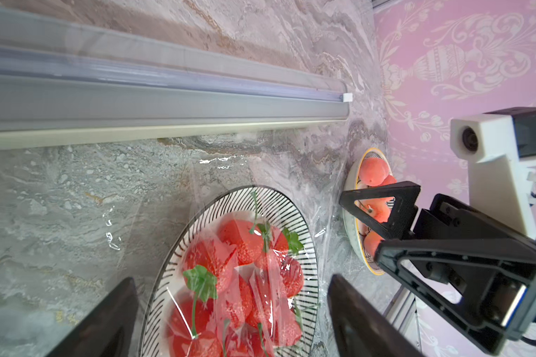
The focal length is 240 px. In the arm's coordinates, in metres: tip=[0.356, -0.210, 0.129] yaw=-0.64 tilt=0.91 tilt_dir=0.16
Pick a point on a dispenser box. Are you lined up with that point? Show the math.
Dispenser box: at (132, 98)
Spot straight below the gripper: (131, 239)
Gap right in the image ≈ -0.025 m
Gap up in the image ≈ 0.082 m
Image right, in the arm's axes = (cos(yaw), sin(yaw)) = (cos(-0.64), sin(-0.64)) = (0.802, -0.597)
Image up, in the arm's axes = (-sin(yaw), cos(yaw)) = (0.597, 0.802)
Move = gap right * image right + gap up * image up = -0.025 * (0.802, -0.597) + 0.082 * (0.597, 0.802) = (0.029, 0.081) m
New position = tip + move = (0.356, -0.210) + (0.029, 0.081) = (0.385, -0.129) m
Length of the move = sqrt(0.029^2 + 0.081^2) = 0.086 m
Lined up (within 0.02 m)? 0.086 >= 0.02, so no
